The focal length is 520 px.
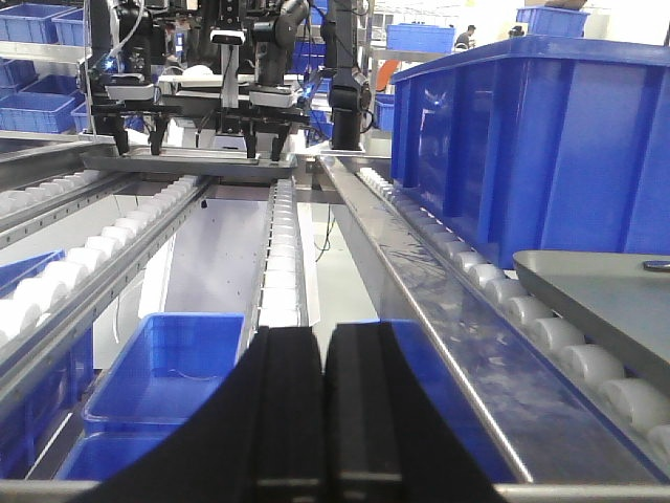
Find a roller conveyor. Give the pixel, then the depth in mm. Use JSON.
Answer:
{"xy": [281, 225], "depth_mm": 528}

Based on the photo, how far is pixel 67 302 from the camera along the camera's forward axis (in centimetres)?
34.0

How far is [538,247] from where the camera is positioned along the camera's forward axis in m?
0.391

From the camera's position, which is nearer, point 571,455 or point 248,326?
point 571,455

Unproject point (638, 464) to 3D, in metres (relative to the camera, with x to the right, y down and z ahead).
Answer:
(0.105, 0.078, 0.173)

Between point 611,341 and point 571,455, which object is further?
point 611,341

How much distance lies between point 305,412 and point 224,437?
0.013m

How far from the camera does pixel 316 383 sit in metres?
0.090

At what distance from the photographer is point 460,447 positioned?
7.5 centimetres

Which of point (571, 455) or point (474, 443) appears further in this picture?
point (474, 443)

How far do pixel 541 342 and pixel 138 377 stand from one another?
1.032 m

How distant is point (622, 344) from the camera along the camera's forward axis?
0.848 feet

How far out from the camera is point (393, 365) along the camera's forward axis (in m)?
0.097

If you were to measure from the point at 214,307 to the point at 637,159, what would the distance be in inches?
54.34

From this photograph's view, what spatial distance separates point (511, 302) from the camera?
1.171ft

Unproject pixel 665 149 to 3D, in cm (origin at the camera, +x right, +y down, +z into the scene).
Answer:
(25.2, -6.0, 38.2)

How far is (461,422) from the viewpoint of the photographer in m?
0.209

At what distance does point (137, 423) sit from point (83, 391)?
0.825 ft
